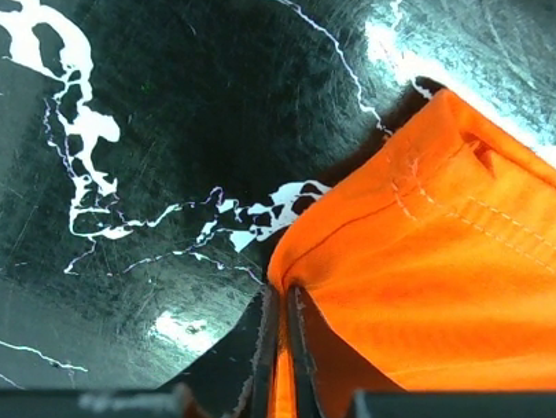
In camera coordinates, pixel (x=235, y=28) has a depth of 120 millimetres.
Between pixel (x=369, y=26) and pixel (x=146, y=248), the one more in the foreground is pixel (x=369, y=26).
From the look of it, pixel (x=100, y=259) is 146 millimetres from the camera.
The range from the camera to pixel (x=330, y=230) is 138 millimetres.
The distance from the camera to pixel (x=501, y=22) comes out to 118 millimetres.
The range from the camera to pixel (x=413, y=182) is 130 millimetres.
The vector from pixel (x=501, y=22) to pixel (x=369, y=26) has a length of 29 millimetres.
